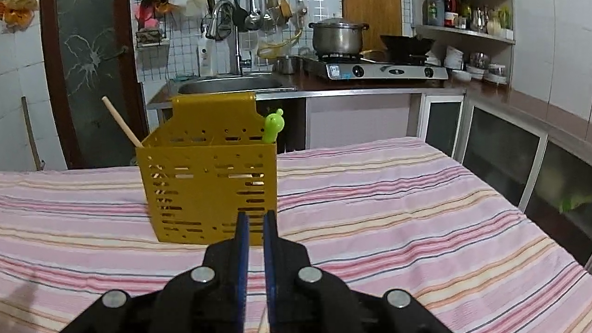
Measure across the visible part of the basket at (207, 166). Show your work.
Physical size ≈ 14.8 cm
Edge pixels: (140, 170), (276, 168)
Size in the image = √((276 − 140)² + (170 − 168)²) = 136 px
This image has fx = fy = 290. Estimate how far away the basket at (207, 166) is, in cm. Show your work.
Depth = focal length × physical size / size in the image = 290 × 14.8 / 136 = 31.6 cm
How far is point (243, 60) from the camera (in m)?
1.489
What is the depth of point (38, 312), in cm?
20.5
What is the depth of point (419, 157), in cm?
48.3
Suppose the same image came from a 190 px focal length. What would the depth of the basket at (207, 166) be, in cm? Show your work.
Depth = focal length × physical size / size in the image = 190 × 14.8 / 136 = 20.7 cm
